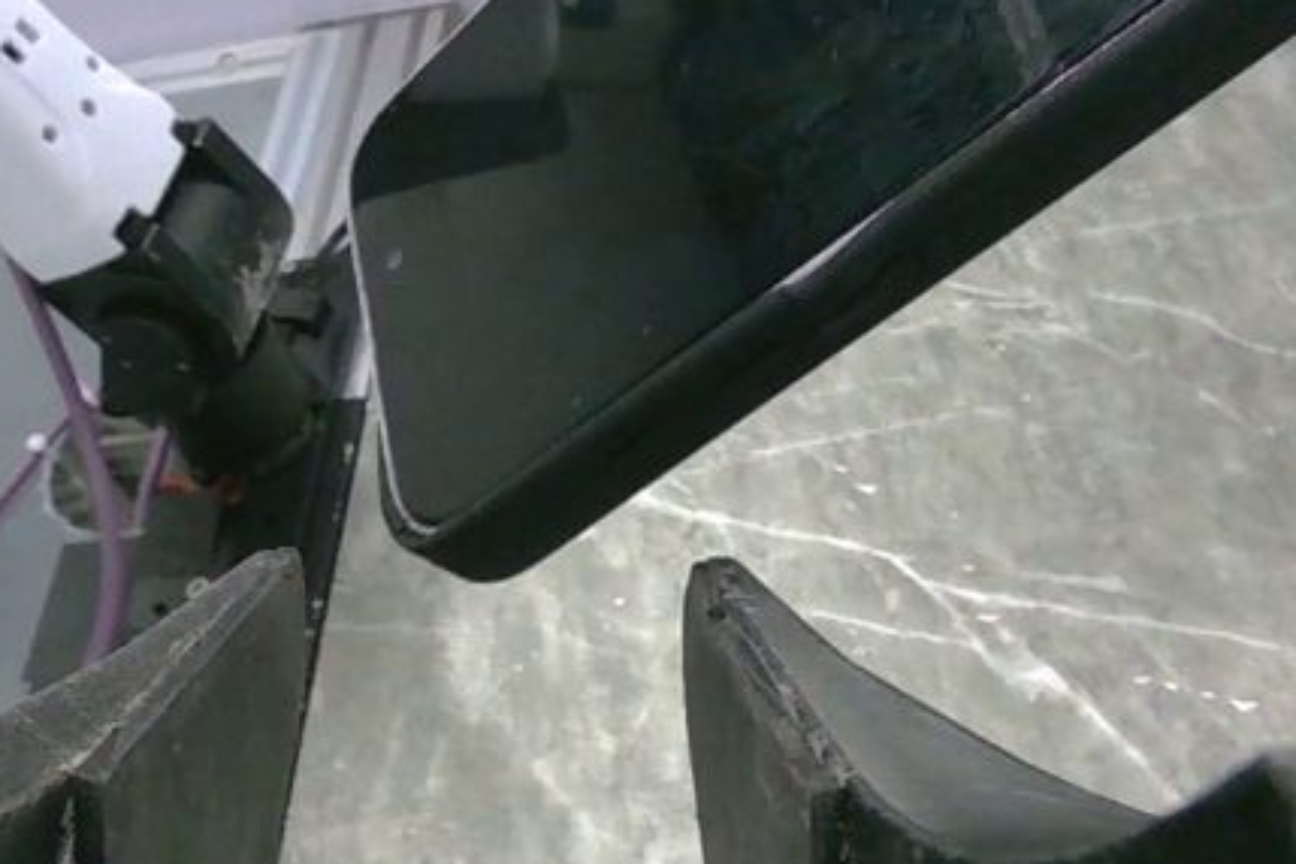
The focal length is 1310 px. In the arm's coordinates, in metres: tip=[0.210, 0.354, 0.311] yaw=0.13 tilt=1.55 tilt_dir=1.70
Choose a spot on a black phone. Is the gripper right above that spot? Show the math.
Black phone: at (874, 10)
Spot straight below the gripper: (495, 584)
Offset right in the picture ≈ 0.049 m
Offset up in the picture ≈ 0.029 m
Picture right, in the arm's axes = (cos(yaw), sin(yaw)) = (cos(0.13), sin(0.13)) = (0.992, 0.130)
Picture up, in the arm's axes = (-sin(yaw), cos(yaw)) = (-0.130, 0.992)
Move = offset right * picture right + offset up * picture up = 0.049 * (0.992, 0.130) + 0.029 * (-0.130, 0.992) = (0.045, 0.035) m
New position = tip + move = (0.210, 0.354) + (0.045, 0.035) = (0.255, 0.389) m
Distance to move = sqrt(0.045^2 + 0.035^2) = 0.057 m
Lined up (within 0.02 m)? 0.057 >= 0.02, so no
